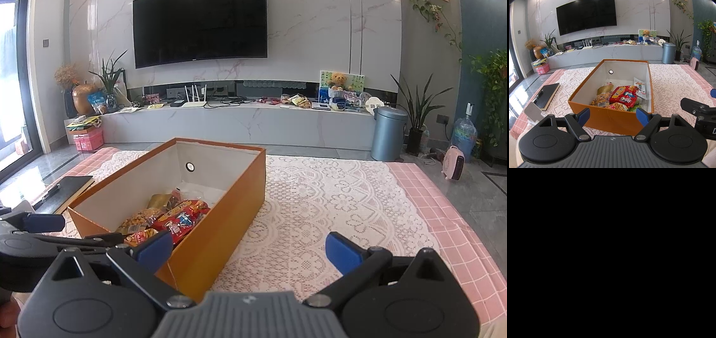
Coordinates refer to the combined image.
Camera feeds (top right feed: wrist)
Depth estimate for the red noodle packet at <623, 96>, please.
Depth: 30 centimeters.
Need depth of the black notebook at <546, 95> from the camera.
The camera is 42 centimeters from the black notebook at <546, 95>.
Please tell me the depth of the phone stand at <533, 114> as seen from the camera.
Maybe 26 centimeters.
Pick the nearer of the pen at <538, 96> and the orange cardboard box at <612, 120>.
I'd say the orange cardboard box.
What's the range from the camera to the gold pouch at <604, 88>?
About 38 centimeters from the camera.
